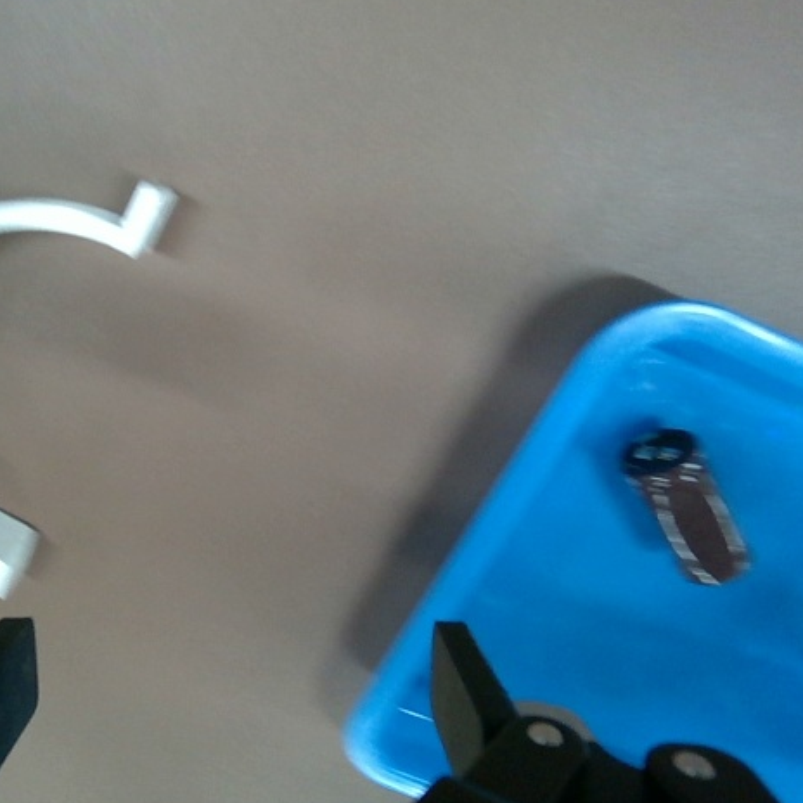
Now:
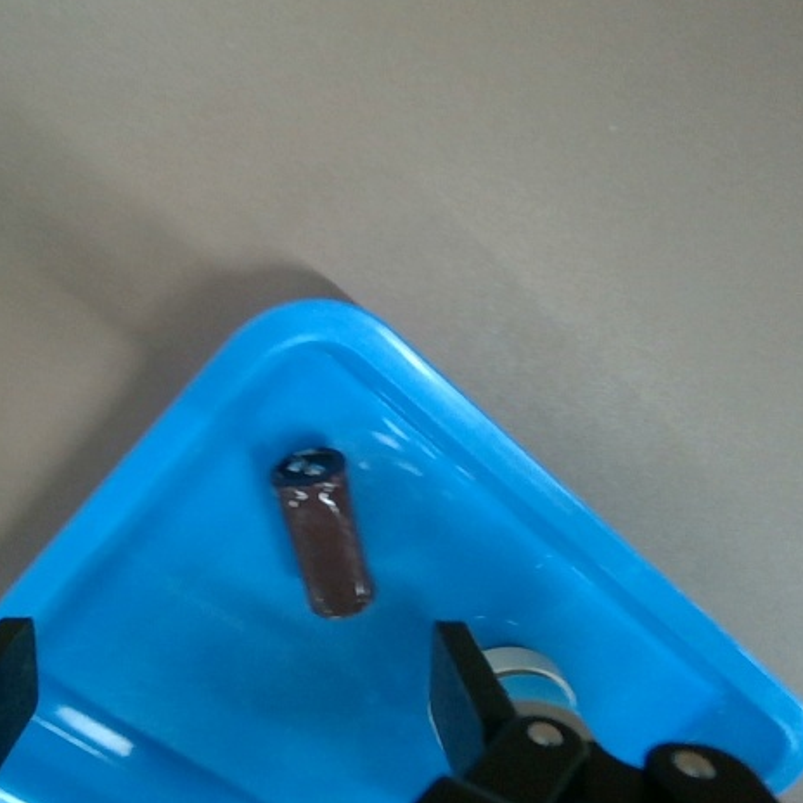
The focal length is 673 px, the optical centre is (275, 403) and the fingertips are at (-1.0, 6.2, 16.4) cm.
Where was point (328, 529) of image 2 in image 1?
[696, 505]
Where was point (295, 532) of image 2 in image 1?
[660, 514]
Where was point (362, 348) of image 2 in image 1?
[698, 334]
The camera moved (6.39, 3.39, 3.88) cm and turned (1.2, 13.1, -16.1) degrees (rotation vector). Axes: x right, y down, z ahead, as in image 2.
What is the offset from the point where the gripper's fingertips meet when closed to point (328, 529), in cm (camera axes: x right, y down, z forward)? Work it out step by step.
In image 1: (696, 505)
Lens distortion: small
With the camera's turn undone = (696, 505) rotated by (-1.2, -13.1, 16.1) degrees = (468, 591)
Parallax in x = 468 - 328 = 140 px
Pixels from centre = 468 - 275 = 193 px
Depth = (focal length · move right - pixels from centre · move ahead) / parallax = (673 · 6.39 - 193 · 3.88) / 140 = (4300.47 - 748.84) / 140 = 3551.63 / 140 = 25.4 cm
Right of the camera = (x - centre x) · depth / focal length = (328 - 275) · 25.4 / 673 = 2.0 cm
Down from the camera = (y - centre y) · depth / focal length = (529 - 403) · 25.4 / 673 = 4.8 cm
Offset = (right, down, depth) - fingertips = (2.0, 4.8, 25.4) - (-1.0, 6.2, 16.4) = (3.0, -1.4, 9.0) cm
Between the fingers? no
